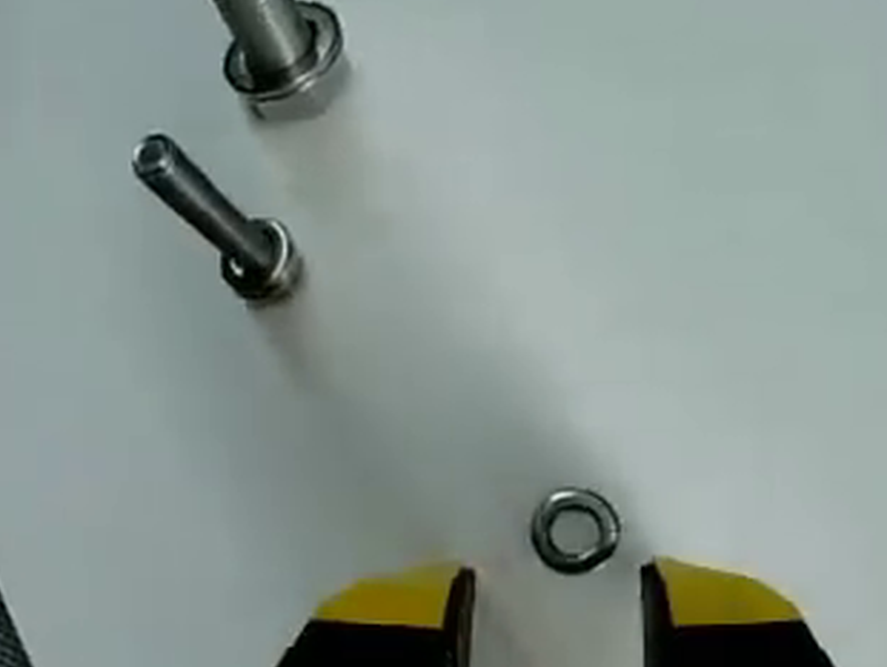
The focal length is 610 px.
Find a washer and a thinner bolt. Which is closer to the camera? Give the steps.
Washer: pixel (570, 531), depth ≈ 12.9 cm
Thinner bolt: pixel (210, 218), depth ≈ 10.8 cm
Comparison: 10.8 < 12.9
Closer: thinner bolt
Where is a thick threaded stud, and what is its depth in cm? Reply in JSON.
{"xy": [256, 7], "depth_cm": 13.0}
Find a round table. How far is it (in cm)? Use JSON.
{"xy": [782, 47], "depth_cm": 17.1}
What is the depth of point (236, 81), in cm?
15.3
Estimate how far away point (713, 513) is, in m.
0.129
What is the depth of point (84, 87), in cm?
17.6
